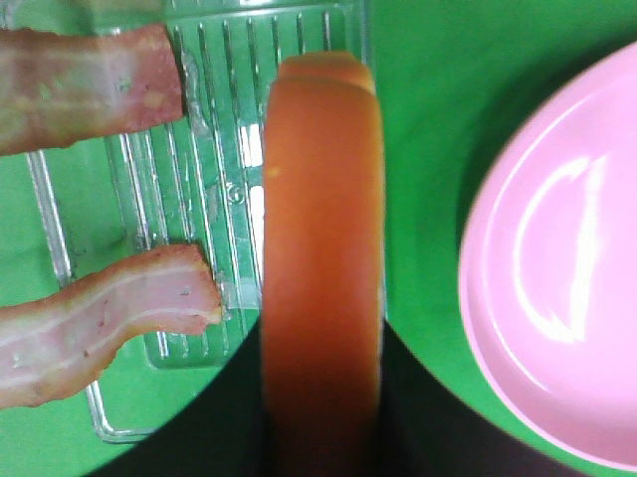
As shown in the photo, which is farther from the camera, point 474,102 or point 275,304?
point 474,102

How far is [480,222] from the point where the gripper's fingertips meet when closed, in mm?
122

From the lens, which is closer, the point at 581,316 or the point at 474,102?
the point at 474,102

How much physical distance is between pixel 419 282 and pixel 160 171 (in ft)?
0.46

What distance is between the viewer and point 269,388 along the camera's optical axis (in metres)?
0.07

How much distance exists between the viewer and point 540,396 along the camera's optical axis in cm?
24.2

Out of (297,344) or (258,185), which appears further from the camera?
(258,185)

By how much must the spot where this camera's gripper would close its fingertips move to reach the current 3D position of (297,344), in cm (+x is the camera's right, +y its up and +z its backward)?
(-0.3, 1.3, 4.9)

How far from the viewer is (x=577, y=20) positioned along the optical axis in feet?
0.69

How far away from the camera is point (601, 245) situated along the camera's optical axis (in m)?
0.23

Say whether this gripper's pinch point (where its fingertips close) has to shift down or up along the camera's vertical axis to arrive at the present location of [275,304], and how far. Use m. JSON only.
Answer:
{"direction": "up", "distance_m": 0.019}

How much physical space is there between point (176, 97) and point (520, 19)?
154 mm

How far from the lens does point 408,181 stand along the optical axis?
234 mm

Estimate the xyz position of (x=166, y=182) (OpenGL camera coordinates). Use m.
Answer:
(-0.073, 0.017, -0.239)

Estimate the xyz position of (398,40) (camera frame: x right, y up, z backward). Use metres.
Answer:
(0.036, 0.078, -0.216)

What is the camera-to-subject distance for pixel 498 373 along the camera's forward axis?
231 mm

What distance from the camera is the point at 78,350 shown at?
207mm

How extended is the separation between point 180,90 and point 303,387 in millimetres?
182

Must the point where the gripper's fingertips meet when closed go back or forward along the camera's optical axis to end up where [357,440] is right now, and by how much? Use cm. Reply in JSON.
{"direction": "back", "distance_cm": 4.5}

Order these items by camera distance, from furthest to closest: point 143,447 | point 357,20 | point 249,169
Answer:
1. point 249,169
2. point 357,20
3. point 143,447

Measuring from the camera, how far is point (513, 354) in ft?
0.79

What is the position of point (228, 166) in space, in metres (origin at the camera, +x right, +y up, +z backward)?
(-0.042, 0.024, -0.236)

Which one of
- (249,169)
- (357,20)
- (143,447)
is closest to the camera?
(143,447)

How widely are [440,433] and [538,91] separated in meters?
0.19

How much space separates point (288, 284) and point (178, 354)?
0.21m

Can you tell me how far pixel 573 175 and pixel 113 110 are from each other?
209 mm

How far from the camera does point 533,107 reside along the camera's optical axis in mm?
221
